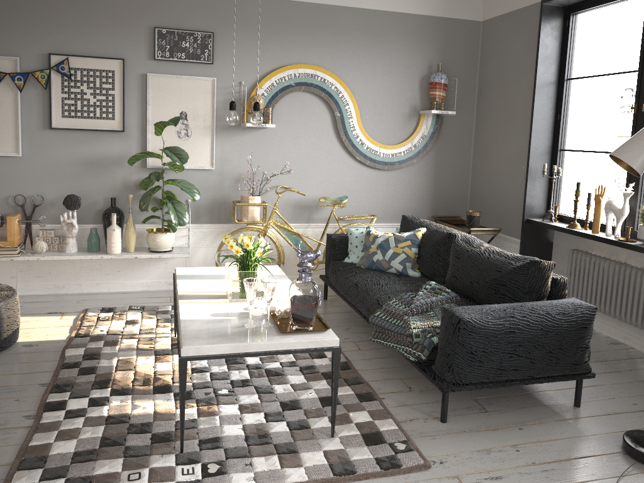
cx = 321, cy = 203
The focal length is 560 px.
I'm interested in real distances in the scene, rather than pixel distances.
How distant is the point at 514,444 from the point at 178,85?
12.3 feet

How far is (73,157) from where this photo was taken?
467cm

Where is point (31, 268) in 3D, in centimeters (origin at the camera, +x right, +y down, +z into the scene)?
(-244, 55, 468)

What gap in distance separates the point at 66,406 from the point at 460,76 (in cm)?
445

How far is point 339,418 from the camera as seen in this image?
9.34 feet

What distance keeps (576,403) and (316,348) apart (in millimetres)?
1593

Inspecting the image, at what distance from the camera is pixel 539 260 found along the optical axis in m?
3.14

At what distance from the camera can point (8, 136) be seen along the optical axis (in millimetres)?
4492

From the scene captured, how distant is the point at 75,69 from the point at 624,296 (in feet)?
15.1

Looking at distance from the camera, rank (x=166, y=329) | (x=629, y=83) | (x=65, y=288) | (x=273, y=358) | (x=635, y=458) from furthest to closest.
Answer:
(x=629, y=83), (x=65, y=288), (x=166, y=329), (x=273, y=358), (x=635, y=458)

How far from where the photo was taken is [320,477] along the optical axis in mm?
2321

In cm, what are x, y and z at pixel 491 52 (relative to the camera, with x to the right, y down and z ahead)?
(163, -145, 536)

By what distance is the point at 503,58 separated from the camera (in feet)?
17.0

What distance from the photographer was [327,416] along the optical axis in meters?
2.84

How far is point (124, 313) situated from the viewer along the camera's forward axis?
4233 mm

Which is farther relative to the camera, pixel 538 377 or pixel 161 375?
pixel 161 375

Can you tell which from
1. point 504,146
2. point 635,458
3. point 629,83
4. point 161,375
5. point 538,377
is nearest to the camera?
point 635,458

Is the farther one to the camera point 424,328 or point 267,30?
point 267,30

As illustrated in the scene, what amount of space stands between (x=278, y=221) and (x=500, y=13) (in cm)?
284

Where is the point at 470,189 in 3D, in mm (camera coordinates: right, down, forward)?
(1521, -142, 5713)

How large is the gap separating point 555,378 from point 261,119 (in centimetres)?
210

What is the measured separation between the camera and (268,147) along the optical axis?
5099mm

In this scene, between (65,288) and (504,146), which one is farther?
(504,146)
